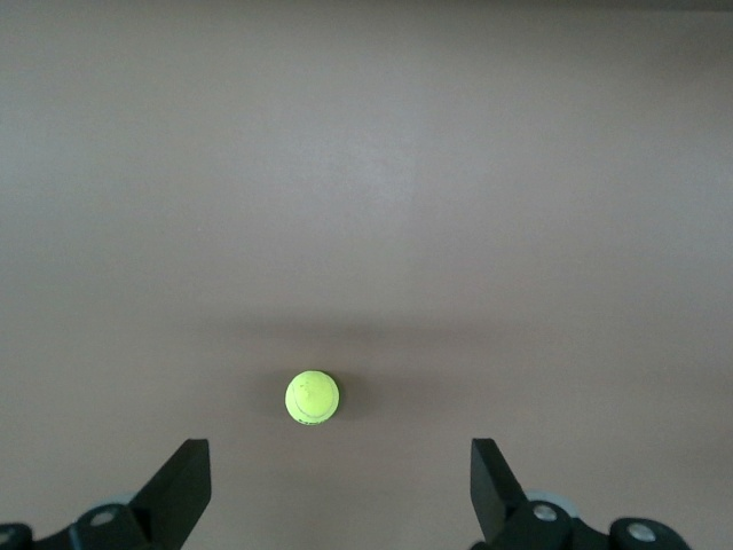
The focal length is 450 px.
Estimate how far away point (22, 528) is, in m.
0.099
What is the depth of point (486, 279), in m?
0.571
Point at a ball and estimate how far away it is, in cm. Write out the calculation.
Position in the image: (312, 395)
Opposite edges: (312, 370), (312, 424)
Size in pixels = 424 − 370 = 54 px
Real size ≈ 6.4 cm
Distance from the camera = focal length × real size ÷ size in pixels = 450 × 6.4 ÷ 54 = 53.3 cm
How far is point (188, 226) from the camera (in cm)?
56.3
